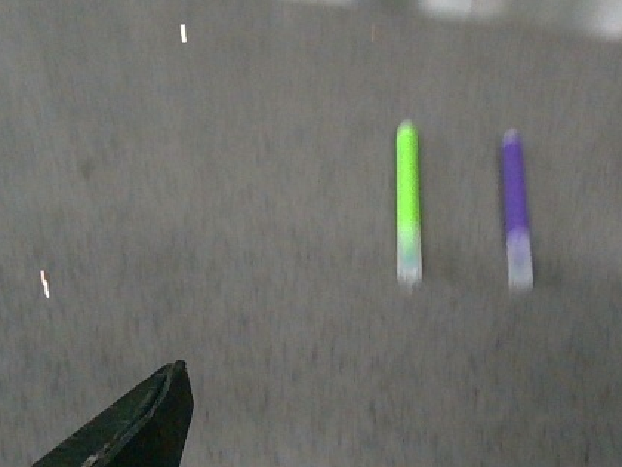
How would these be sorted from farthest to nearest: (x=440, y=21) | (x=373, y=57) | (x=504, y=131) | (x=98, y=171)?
(x=440, y=21) → (x=373, y=57) → (x=504, y=131) → (x=98, y=171)

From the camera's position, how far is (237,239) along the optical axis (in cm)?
38.3

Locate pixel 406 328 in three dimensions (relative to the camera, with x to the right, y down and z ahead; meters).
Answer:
(0.056, 0.056, 0.343)

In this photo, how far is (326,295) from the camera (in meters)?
0.356

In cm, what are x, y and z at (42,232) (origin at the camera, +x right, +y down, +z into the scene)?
(-16.6, 0.0, 38.4)

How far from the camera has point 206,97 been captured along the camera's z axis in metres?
0.475

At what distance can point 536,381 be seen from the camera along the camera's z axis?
0.322 meters

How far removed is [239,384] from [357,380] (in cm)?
6.4

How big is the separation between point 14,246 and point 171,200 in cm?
9.6

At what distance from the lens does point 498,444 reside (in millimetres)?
300

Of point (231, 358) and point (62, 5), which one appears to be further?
point (62, 5)

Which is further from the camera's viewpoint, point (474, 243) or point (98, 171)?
point (98, 171)

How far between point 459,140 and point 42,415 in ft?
1.096

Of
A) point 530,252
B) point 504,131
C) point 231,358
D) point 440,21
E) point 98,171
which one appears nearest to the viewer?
point 231,358

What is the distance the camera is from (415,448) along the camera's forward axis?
11.72 inches

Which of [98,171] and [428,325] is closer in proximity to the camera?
[428,325]

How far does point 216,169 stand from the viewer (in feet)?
1.387

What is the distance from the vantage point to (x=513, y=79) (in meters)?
0.510

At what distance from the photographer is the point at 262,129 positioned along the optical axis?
0.453 meters

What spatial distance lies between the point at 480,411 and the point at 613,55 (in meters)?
0.406

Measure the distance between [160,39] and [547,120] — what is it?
33.1 cm

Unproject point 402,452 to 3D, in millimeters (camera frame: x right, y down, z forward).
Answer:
(47, 113, 297)

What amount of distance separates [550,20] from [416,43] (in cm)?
17.7
